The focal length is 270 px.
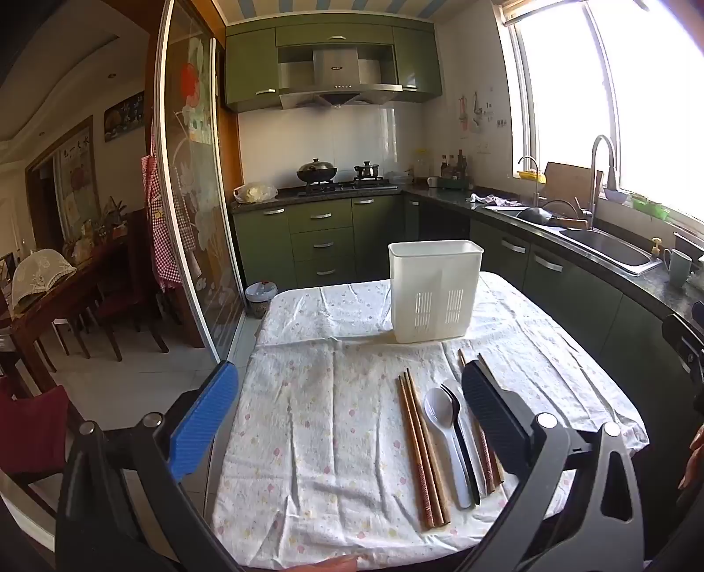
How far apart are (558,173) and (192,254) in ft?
6.42

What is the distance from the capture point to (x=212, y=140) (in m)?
1.45

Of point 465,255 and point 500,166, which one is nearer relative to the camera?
point 465,255

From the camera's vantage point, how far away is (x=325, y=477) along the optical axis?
9.59 inches

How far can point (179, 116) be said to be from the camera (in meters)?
0.93

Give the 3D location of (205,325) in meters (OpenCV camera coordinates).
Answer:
(-0.709, 0.182, 1.190)

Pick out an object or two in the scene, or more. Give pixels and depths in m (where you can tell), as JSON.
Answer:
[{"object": "cloth-covered table", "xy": [317, 461], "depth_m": 0.263}, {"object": "white plastic utensil holder", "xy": [435, 292], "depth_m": 0.406}, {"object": "black spoon", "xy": [463, 445], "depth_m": 0.260}, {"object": "white spoon", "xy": [440, 414], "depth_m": 0.306}, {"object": "glass sliding door", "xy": [189, 198]}]

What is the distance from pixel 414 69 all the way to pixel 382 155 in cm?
91.2

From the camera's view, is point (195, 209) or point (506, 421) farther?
point (195, 209)

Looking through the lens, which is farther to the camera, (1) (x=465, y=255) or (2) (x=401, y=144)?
(2) (x=401, y=144)

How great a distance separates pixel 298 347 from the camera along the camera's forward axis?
0.46m

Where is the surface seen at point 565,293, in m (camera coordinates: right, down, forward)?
(0.672, 0.017, 0.646)

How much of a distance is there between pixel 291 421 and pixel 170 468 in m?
0.29

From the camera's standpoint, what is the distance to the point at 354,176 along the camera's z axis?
2.38 metres

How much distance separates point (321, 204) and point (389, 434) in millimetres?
1806

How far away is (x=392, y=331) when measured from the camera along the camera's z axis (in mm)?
483

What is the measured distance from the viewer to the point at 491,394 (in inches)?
3.14

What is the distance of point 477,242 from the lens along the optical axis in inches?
44.60
